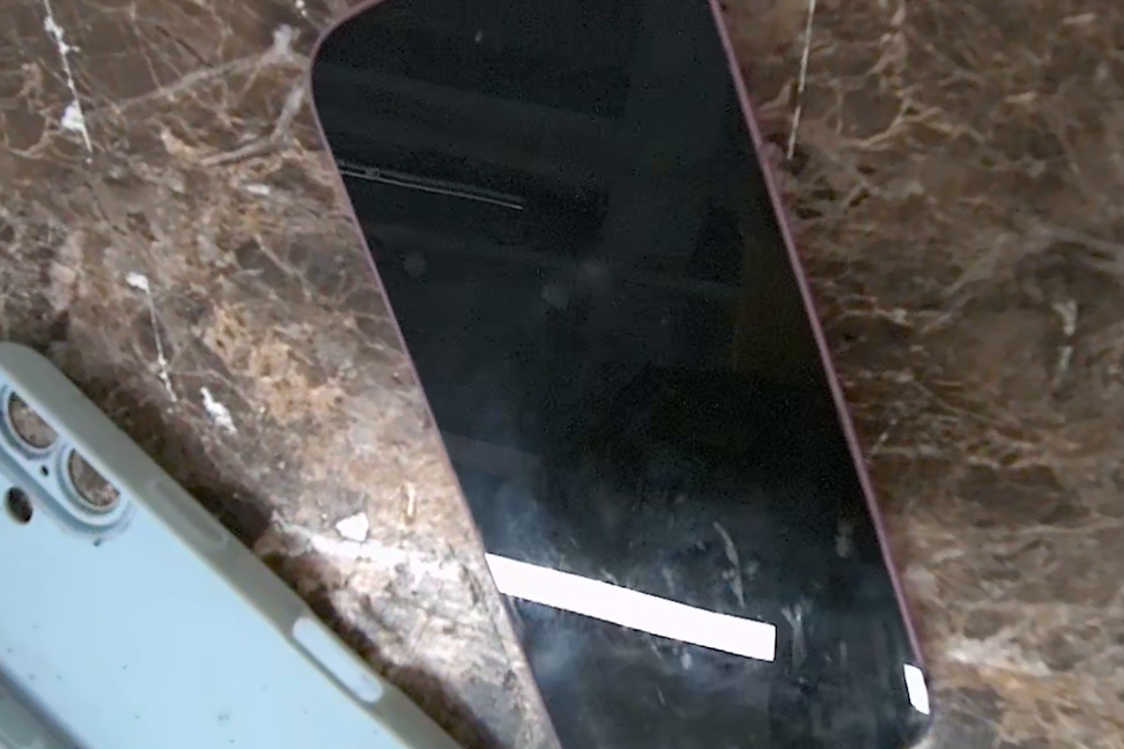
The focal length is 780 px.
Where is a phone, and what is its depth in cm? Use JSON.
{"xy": [531, 112], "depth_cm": 12.9}
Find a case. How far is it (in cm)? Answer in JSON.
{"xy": [84, 613], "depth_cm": 17.1}
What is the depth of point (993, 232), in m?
0.128
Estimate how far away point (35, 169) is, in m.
0.157
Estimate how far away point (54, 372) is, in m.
0.159
